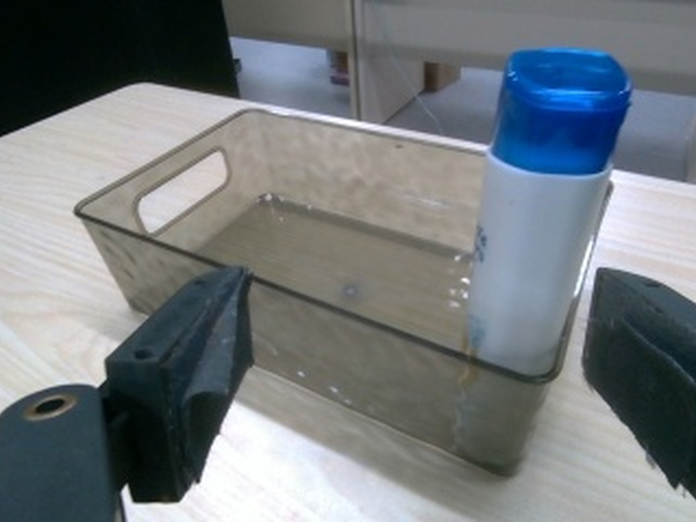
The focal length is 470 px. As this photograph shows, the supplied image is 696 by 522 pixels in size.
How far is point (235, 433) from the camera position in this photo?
24.1 centimetres

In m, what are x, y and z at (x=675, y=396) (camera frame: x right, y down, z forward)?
(0.052, 0.021, 0.071)

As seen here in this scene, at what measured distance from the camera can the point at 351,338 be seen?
0.20m

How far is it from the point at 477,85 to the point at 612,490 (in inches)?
83.31

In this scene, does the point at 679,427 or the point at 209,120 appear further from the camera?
the point at 209,120

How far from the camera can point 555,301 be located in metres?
0.15

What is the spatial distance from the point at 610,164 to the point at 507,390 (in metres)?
0.09

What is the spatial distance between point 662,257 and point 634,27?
1212 mm

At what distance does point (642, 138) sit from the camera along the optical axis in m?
1.74

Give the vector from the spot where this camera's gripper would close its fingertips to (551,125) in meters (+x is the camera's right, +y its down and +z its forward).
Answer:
(0.037, -0.041, 0.005)

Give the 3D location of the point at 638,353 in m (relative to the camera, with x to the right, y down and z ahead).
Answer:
(0.051, 0.016, 0.080)

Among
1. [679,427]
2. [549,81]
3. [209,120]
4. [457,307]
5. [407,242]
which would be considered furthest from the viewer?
[209,120]

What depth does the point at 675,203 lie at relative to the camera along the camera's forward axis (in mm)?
361

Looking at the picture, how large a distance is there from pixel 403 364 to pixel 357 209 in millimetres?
193

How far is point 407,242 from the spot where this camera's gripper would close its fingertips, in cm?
23.7

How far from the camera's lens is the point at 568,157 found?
0.12 m

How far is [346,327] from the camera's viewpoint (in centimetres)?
19.6

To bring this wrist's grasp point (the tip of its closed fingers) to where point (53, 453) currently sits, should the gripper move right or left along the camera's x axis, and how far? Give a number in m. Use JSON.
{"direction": "left", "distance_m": 0.048}

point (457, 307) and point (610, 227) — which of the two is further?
point (610, 227)

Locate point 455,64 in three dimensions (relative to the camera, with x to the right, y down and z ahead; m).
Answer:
(0.349, -0.636, 1.505)

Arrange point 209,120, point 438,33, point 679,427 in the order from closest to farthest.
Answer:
point 679,427
point 209,120
point 438,33

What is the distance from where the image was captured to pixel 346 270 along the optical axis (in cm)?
32.8

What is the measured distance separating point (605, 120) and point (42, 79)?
1290 mm

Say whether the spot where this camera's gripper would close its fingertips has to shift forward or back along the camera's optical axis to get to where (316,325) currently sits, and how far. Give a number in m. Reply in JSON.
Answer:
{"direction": "forward", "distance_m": 0.096}

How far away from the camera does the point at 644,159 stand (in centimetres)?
162.5

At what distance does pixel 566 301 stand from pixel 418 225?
0.656 feet

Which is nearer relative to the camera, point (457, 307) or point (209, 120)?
point (457, 307)
